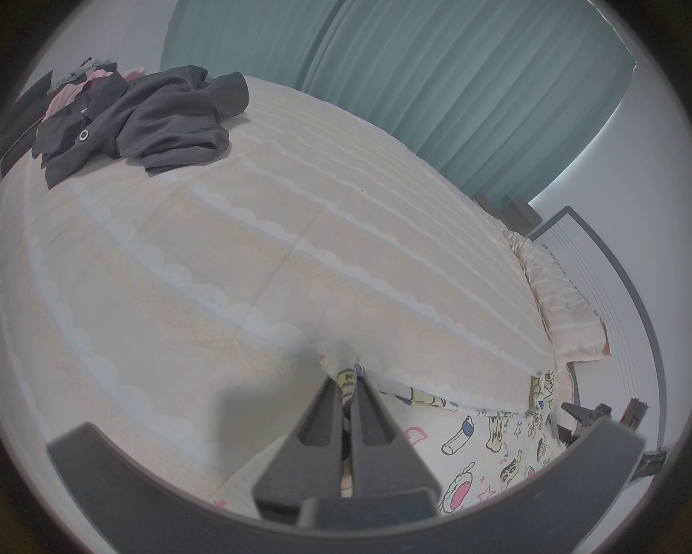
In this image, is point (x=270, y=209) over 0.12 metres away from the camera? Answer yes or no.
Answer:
Yes.
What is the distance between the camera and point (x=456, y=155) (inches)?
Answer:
I'd say 38.0 inches.
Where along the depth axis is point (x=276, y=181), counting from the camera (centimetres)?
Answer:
Maybe 19.3 centimetres.
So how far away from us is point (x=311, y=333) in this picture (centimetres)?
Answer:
Close to 11.9 centimetres.
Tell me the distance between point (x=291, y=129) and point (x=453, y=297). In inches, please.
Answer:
Just about 16.5 inches.
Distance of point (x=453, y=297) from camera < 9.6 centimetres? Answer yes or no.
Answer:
No.
